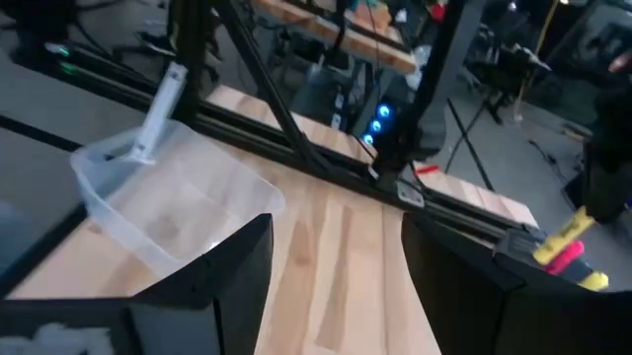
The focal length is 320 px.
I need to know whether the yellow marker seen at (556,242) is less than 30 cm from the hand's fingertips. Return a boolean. False
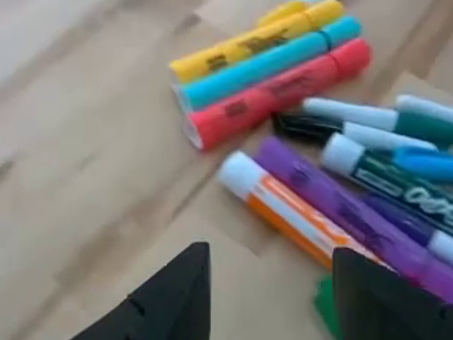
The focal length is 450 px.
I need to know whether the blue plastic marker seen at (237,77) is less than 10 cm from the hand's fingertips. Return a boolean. False
